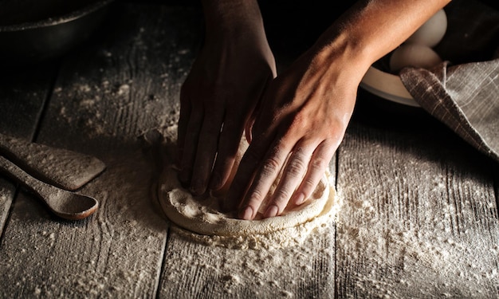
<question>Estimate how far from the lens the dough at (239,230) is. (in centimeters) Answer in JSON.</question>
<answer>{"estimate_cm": 102.1}</answer>
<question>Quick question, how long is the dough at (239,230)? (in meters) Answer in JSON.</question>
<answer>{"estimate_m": 0.175}</answer>
